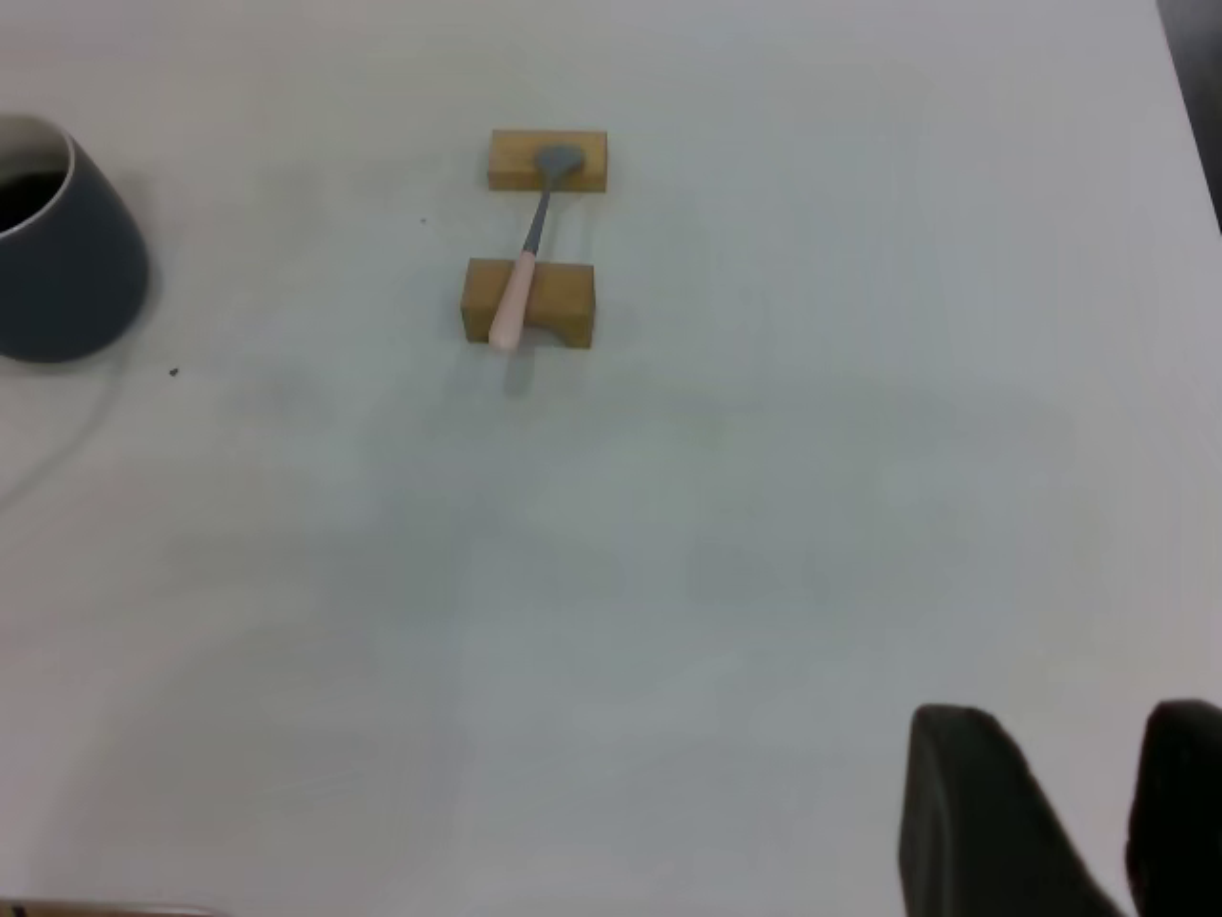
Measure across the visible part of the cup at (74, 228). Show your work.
True size ≈ 10.8 cm
Opposite edges: (74, 138), (74, 358)
Apparent size = 358 − 138 = 220 px
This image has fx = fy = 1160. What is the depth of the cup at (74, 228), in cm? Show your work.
Depth = focal length × true size ÷ apparent size = 1160 × 10.8 ÷ 220 = 56.9 cm
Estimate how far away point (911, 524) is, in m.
0.547
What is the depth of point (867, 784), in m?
0.486
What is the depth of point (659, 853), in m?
0.473
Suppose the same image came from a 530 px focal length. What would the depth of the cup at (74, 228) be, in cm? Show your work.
Depth = focal length × true size ÷ apparent size = 530 × 10.8 ÷ 220 = 26.0 cm
